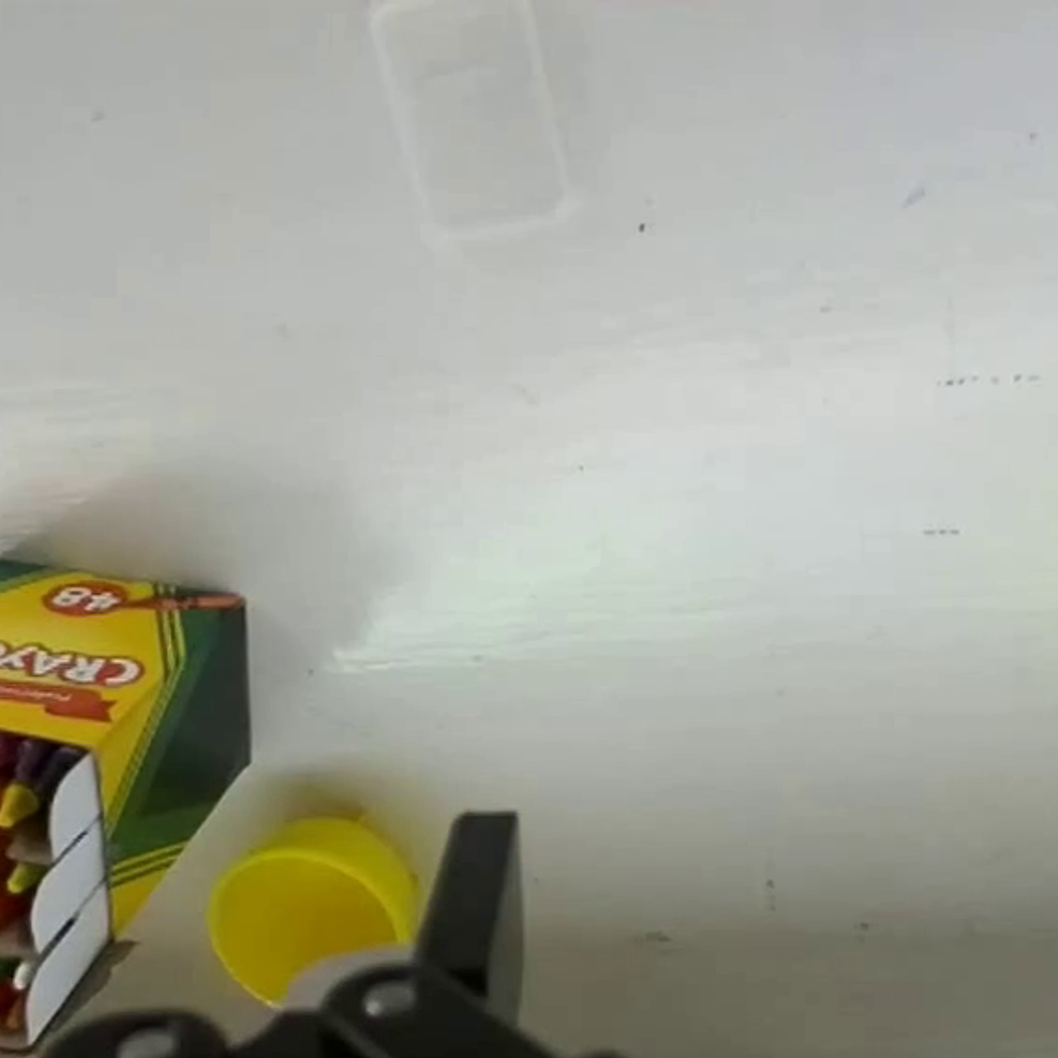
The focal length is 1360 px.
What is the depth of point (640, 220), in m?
0.315
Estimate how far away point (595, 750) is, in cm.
39.0
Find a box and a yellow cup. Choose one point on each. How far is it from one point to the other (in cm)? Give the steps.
Box: pixel (15, 653), depth ≈ 32.9 cm
Yellow cup: pixel (311, 900), depth ≈ 39.5 cm
Offset in the image plane ≈ 9.0 cm
Depth offset = 39.5 - 32.9 = 6.6 cm
Total distance = √(offset in the image plane² + depth offset²) = √(9.0² + 6.6²) = 11.2 cm
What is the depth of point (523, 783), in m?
0.400
